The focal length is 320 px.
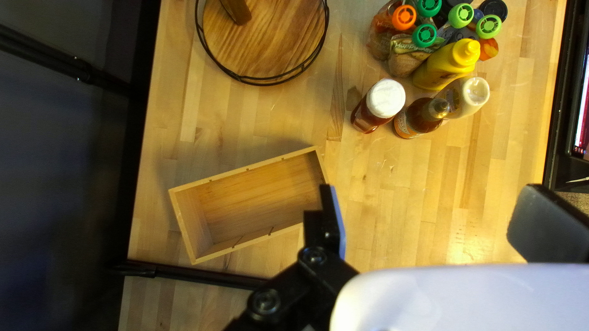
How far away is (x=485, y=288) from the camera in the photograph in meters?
0.074

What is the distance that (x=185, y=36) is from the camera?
0.626m

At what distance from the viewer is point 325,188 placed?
0.136m

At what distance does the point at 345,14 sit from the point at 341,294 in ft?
2.090

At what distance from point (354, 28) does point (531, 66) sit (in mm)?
339

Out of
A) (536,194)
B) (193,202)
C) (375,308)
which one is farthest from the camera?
(193,202)

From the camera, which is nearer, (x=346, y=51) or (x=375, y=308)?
(x=375, y=308)

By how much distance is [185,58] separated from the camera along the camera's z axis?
0.626 meters

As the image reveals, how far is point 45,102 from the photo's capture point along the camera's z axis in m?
0.583

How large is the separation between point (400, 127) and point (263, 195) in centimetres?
27.7

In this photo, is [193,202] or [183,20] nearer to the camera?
[193,202]

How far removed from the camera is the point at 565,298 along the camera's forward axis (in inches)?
2.81

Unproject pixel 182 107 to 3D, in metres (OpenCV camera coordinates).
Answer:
(-0.215, -0.125, 0.626)

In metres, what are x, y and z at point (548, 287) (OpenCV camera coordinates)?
(0.059, 0.027, 0.074)

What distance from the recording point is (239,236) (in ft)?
1.986

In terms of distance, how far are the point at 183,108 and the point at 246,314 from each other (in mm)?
592

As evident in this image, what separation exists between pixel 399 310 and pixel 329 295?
2.6cm

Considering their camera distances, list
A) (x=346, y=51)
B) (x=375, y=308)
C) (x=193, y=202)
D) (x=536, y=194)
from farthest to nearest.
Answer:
(x=346, y=51) → (x=193, y=202) → (x=536, y=194) → (x=375, y=308)

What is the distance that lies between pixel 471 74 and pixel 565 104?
18.1cm

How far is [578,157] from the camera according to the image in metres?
0.589

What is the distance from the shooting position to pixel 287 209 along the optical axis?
61.0 cm

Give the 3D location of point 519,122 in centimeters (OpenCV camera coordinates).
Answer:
(42.6, -9.2, 60.4)
